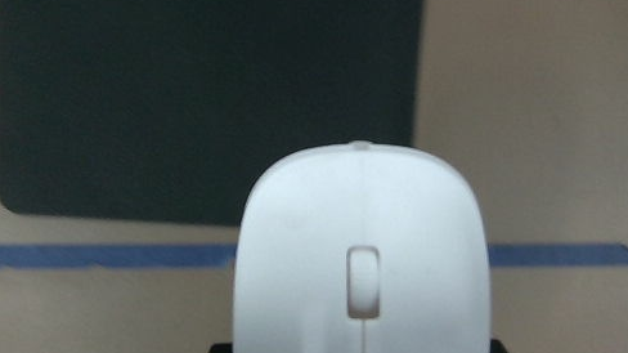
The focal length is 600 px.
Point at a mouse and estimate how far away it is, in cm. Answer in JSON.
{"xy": [363, 298], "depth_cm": 13.8}
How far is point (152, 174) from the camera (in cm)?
23.6
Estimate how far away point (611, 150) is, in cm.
24.7
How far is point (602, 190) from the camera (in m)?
0.249
